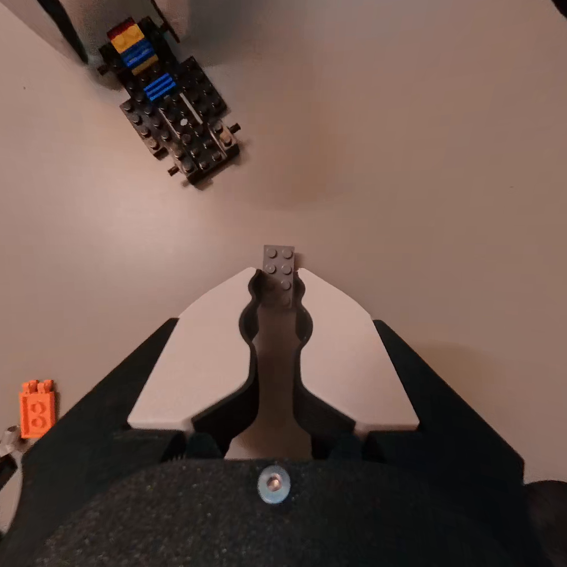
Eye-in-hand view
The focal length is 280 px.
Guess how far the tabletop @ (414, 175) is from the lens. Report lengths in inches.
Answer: 6.2
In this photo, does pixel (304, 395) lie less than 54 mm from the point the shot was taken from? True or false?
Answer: false
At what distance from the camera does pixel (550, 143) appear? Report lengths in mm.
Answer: 158
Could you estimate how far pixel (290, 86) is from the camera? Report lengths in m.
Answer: 0.158
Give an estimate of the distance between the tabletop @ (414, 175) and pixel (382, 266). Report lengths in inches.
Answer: 2.1
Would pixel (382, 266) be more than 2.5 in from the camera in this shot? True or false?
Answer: true
